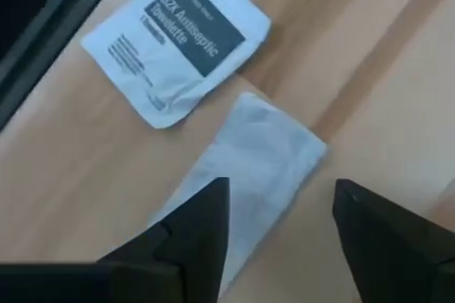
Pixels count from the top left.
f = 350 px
the black frame rail located at <4, 78> from gripper fingertips:
11.4 centimeters
finger-to-antiseptic towelette label located at <175, 34> gap:
6.3 centimeters
the plain white packet located at <250, 179> left/right of gripper:
left
measured depth of the plain white packet located at <250, 179>:
10.6 centimeters
